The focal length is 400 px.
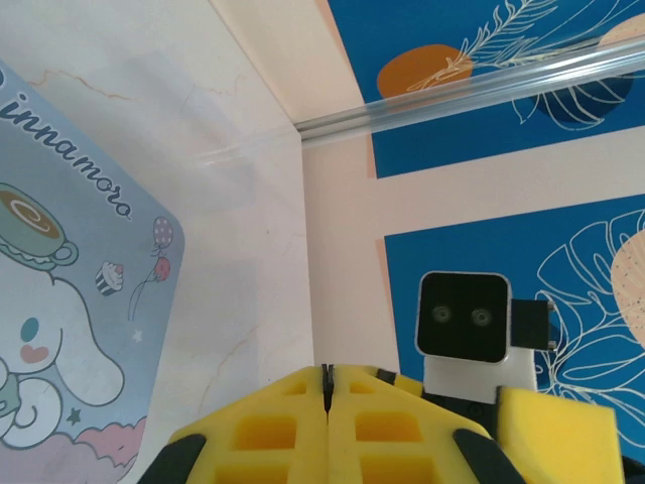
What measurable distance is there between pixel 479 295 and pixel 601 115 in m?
0.639

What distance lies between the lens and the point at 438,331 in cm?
17.9

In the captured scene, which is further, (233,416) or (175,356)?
(175,356)

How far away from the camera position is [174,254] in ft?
0.698

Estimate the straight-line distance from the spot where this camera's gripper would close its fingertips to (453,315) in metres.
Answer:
0.104

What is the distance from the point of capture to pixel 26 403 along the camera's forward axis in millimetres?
128

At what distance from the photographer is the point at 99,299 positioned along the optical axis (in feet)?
0.531

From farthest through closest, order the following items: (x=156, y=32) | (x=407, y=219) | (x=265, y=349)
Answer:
(x=407, y=219) → (x=265, y=349) → (x=156, y=32)

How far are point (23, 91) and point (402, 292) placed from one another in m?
0.582

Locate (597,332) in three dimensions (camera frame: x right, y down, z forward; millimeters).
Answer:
(389, 129, 556)

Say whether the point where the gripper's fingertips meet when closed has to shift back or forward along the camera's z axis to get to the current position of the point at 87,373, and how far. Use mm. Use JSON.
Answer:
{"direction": "forward", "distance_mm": 58}

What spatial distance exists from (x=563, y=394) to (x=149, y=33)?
66.1 centimetres

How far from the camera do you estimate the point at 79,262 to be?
155 mm

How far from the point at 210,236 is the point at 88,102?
160 mm

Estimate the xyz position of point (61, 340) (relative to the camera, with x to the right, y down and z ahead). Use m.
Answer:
(-0.095, 0.036, 0.143)

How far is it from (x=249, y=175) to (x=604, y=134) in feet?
1.856

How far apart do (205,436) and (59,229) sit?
0.124 m

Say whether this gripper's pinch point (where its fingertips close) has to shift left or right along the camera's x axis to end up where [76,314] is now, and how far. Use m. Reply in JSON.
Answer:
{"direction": "left", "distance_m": 0.096}

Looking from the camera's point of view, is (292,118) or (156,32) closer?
(156,32)

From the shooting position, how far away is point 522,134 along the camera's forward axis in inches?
26.43

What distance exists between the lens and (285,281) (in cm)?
56.1

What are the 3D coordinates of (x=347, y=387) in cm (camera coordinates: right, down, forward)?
(0.5, 3.0, 8.0)

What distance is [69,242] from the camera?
152mm

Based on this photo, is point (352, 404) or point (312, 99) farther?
point (312, 99)

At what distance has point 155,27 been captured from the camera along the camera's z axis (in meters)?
0.358

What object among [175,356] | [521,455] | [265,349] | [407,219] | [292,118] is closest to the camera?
[521,455]

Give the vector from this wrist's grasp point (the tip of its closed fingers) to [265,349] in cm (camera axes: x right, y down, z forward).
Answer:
(-6.9, 9.2, 37.1)
